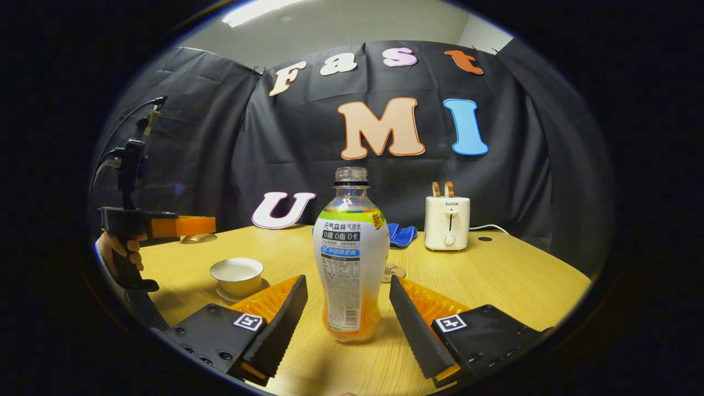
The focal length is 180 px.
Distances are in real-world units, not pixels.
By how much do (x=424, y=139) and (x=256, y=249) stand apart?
79.4cm

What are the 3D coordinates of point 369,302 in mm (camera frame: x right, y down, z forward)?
(16, 106, 139)

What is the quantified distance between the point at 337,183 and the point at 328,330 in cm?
18.3

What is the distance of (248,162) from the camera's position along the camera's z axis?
96.0 centimetres

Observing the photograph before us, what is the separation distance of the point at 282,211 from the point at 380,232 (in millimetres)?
883

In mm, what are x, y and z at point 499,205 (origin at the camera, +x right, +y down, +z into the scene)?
(606, 15, 545)

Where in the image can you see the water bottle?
[350, 258]

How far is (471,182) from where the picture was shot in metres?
0.59

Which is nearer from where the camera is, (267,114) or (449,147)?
(449,147)

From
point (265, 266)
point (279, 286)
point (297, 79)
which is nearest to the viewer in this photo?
point (279, 286)

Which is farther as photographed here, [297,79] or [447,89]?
[297,79]

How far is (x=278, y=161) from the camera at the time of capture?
929 millimetres

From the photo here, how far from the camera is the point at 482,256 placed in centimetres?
36.7

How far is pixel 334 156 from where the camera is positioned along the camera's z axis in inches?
31.56

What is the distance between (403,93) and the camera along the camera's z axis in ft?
2.14

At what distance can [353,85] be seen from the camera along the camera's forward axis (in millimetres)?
728

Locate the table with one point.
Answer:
(495, 286)

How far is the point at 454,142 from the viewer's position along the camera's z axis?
0.60 meters

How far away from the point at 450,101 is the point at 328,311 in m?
0.89

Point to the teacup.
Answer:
(237, 276)
